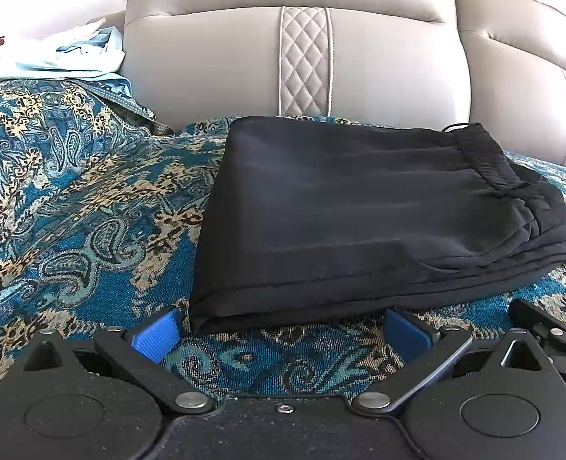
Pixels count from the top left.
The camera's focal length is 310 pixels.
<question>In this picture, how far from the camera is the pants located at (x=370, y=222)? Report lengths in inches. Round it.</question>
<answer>About 7 inches.</answer>
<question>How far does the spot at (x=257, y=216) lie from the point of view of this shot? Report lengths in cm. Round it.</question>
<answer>Roughly 17 centimeters from the viewpoint.</answer>
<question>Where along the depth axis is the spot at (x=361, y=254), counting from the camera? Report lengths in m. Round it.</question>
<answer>The depth is 0.15 meters.</answer>
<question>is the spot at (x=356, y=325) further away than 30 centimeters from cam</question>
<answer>no</answer>
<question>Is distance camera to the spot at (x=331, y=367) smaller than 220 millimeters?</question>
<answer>yes</answer>
